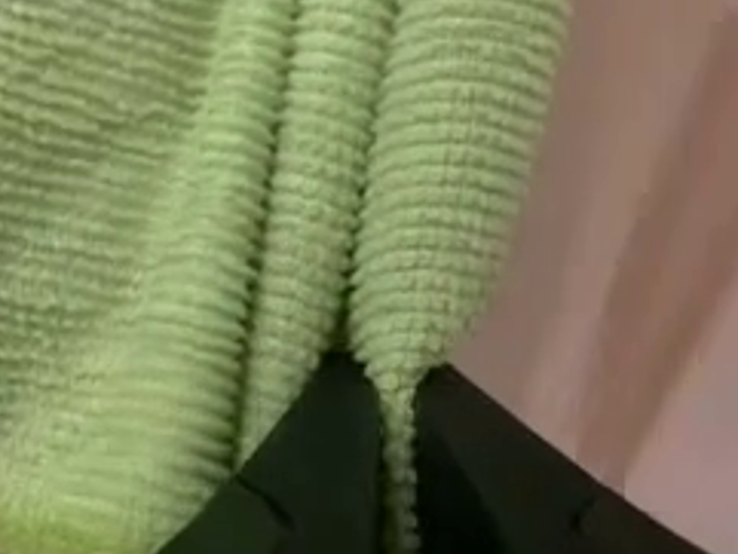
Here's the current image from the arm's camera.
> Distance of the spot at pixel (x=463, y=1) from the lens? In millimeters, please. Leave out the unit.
101
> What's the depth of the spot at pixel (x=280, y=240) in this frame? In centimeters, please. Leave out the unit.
10.2
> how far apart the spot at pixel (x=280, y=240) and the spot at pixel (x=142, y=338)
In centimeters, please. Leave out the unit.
1.8
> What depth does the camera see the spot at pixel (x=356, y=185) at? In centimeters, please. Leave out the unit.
10.3
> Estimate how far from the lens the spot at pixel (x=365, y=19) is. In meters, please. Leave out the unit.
0.103
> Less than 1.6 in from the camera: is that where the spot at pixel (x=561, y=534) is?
no
